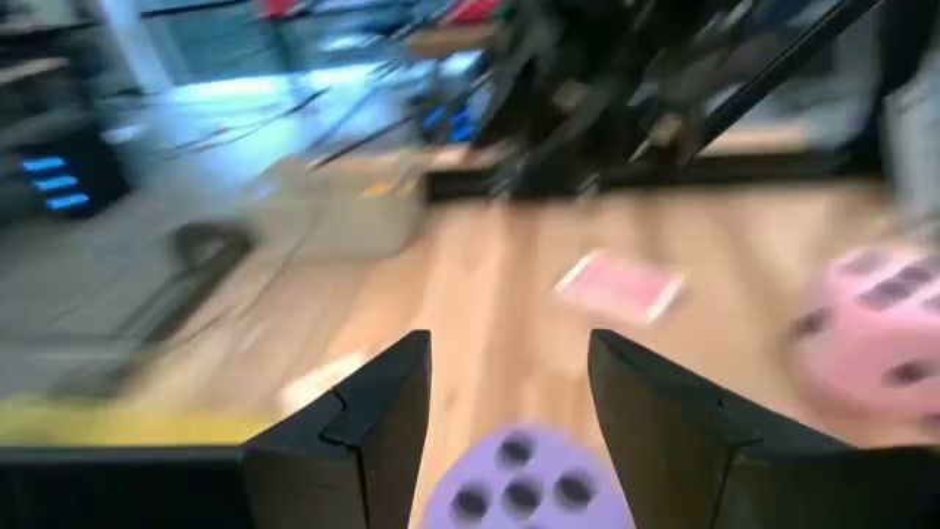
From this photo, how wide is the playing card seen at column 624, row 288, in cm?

9.2 cm

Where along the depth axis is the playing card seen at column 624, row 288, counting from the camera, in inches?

16.3 in

